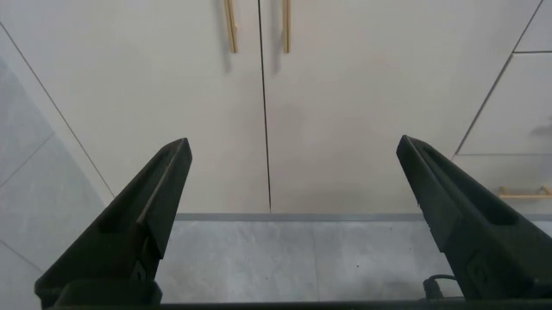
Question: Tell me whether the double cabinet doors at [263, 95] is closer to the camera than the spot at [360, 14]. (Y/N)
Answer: N

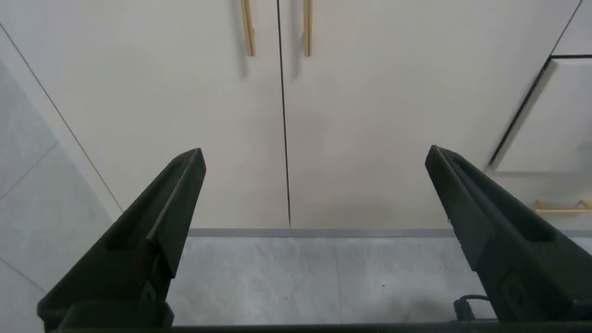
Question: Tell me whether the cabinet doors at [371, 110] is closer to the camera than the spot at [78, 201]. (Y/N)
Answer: Y

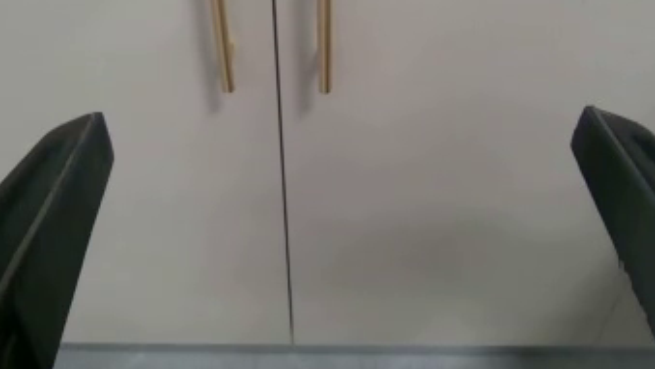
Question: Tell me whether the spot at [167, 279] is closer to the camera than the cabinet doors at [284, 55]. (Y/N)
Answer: N

